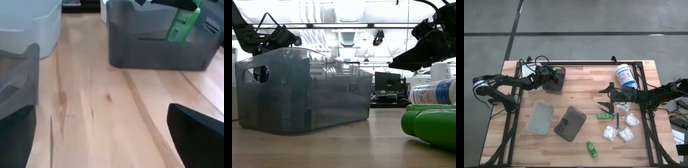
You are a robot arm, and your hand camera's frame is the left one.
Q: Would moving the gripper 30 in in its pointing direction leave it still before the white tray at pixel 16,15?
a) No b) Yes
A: a
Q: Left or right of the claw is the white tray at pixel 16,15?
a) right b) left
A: b
